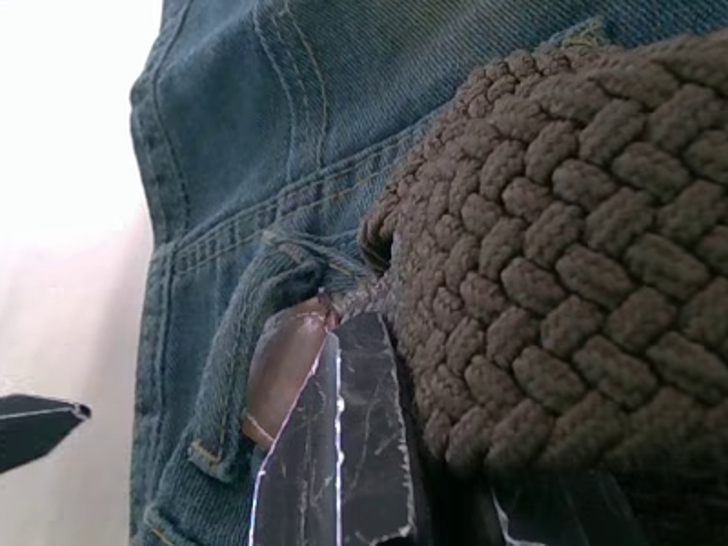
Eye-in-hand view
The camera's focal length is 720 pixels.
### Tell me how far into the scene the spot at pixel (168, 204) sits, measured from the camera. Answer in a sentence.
That's 25.8 cm.

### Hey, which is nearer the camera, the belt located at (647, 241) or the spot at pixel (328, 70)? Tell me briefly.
Looks like the belt located at (647, 241).

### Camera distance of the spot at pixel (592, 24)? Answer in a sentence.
The spot at pixel (592, 24) sits about 14.1 cm away.

